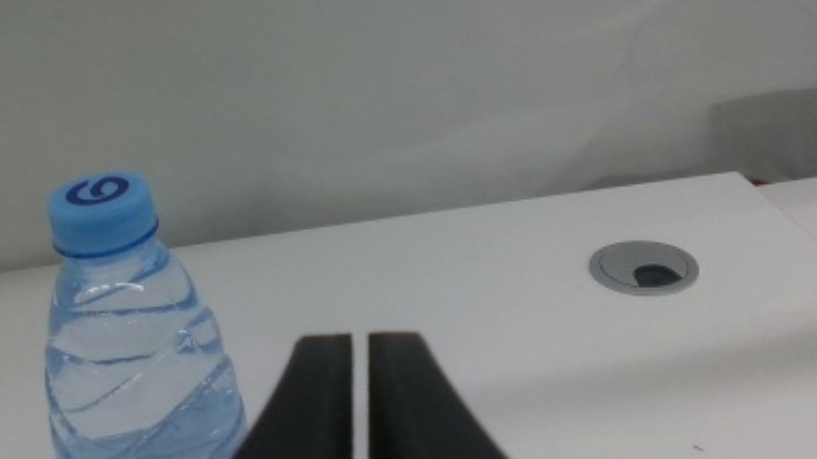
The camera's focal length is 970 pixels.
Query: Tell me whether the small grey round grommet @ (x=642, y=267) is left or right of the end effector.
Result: right
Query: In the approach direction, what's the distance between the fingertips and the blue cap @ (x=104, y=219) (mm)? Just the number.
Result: 149
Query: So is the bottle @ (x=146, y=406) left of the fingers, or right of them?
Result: left
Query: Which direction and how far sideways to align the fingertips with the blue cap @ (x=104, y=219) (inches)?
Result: left by 2.8
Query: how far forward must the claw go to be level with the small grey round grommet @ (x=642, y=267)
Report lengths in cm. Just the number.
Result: 38.1
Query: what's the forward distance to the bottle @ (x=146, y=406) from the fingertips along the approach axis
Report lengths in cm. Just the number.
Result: 14.3
